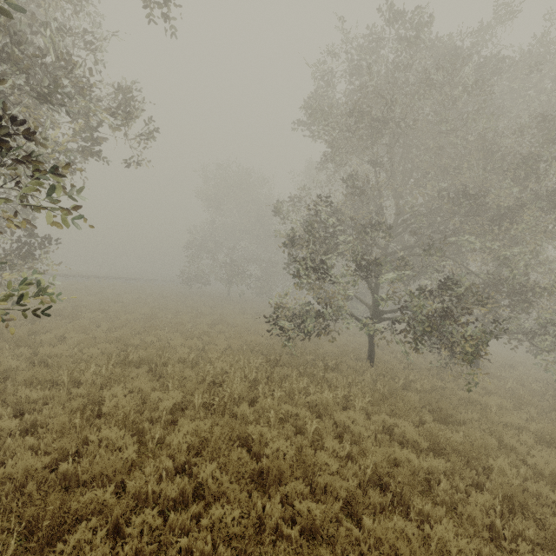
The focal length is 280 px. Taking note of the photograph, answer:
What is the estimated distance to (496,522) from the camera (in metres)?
4.50

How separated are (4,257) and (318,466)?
489 inches

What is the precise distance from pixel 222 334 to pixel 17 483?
407 inches

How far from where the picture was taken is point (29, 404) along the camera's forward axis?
6.00 metres

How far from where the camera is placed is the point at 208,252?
32906mm

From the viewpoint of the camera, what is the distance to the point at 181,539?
354 cm

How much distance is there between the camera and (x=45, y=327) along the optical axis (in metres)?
11.9

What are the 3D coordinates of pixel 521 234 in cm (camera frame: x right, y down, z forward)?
(817, -147, 932)

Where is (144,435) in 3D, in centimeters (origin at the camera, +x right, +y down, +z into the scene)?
(-278, 328, 579)

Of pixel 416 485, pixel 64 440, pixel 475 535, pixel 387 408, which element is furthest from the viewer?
pixel 387 408

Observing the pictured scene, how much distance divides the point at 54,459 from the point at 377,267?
31.6 ft

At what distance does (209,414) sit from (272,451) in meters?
1.87

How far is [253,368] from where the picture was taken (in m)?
8.95

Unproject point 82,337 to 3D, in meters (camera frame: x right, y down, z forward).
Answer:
(-7.66, 2.34, 10.91)

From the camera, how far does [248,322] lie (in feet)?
65.6

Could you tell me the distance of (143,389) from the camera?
7102mm

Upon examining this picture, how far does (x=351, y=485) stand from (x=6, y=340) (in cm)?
1137

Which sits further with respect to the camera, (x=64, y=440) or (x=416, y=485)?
(x=416, y=485)

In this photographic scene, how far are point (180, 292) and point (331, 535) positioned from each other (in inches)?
1251

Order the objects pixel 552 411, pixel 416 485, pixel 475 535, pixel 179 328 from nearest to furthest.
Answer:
pixel 475 535
pixel 416 485
pixel 552 411
pixel 179 328

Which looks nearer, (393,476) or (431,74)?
(393,476)

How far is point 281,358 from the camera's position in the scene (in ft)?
38.1

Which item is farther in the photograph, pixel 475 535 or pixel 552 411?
pixel 552 411
